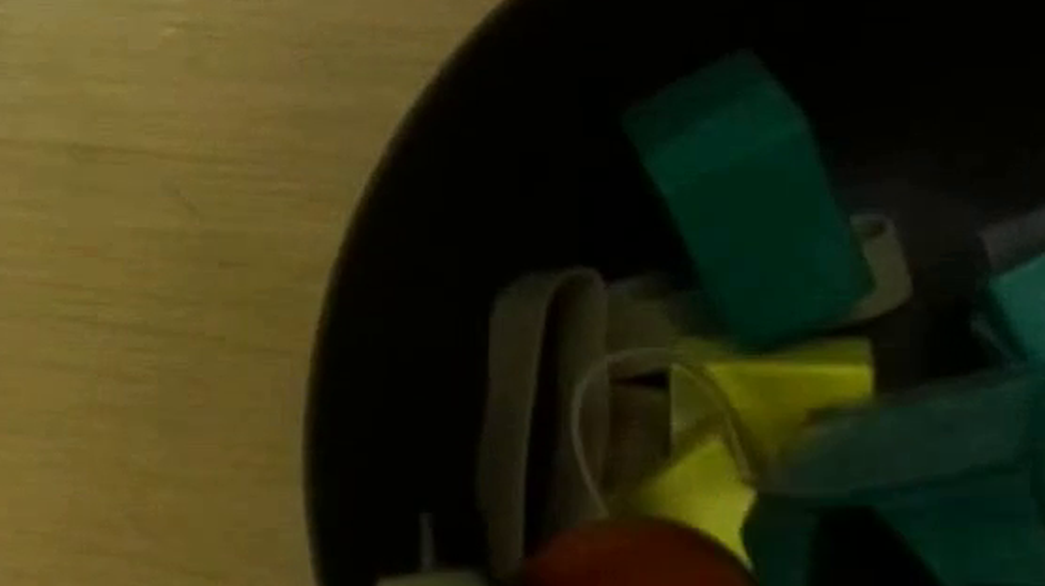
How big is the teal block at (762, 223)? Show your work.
Real span ≈ 4.5 cm
Edge pixels: (693, 74), (813, 331)
Span in pixels = sqrt((813 - 693)^2 + (331 - 74)^2) = 284 px
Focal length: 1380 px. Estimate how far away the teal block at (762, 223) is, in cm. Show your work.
Depth = focal length * real span / span in pixels = 1380 * 4.5 / 284 = 21.9 cm
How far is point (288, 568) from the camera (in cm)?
27.3
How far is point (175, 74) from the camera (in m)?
0.279
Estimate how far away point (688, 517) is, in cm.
21.8
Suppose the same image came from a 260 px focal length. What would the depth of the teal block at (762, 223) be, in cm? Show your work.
Depth = focal length * real span / span in pixels = 260 * 4.5 / 284 = 4.1 cm
